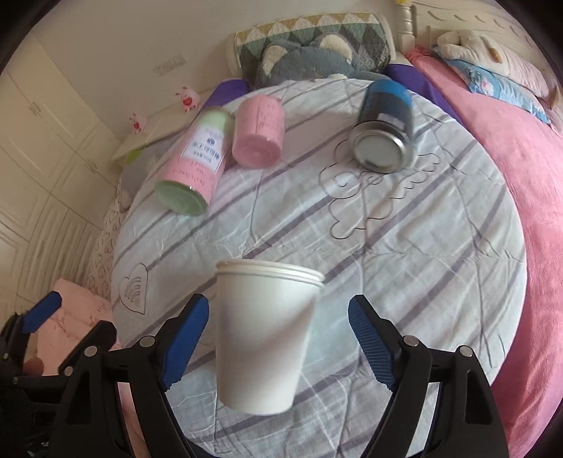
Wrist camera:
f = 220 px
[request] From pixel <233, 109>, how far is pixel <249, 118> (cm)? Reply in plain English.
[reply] The distance is about 17.5 cm.
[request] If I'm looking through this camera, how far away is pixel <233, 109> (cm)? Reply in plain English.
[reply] It's about 33.6 cm away.
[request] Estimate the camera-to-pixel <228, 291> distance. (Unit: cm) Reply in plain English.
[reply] 11.8 cm from the camera.
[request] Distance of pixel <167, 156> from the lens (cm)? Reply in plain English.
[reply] That's 33.8 cm.
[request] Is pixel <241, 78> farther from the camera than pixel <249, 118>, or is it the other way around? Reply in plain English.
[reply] Probably pixel <241, 78>.
